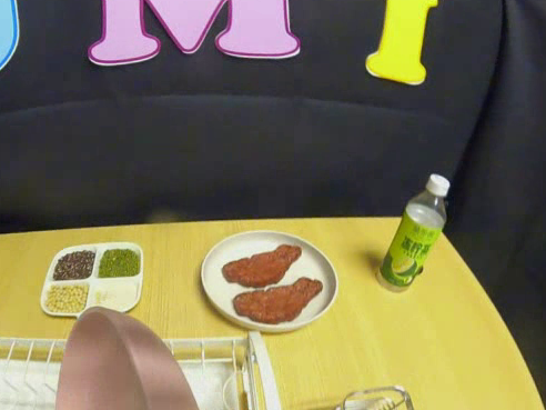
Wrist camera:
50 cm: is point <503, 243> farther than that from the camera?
yep
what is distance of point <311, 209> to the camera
81.3 cm
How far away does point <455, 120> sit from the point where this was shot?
80.0 cm
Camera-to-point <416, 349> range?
45.8 cm
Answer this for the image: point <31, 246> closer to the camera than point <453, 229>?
yep
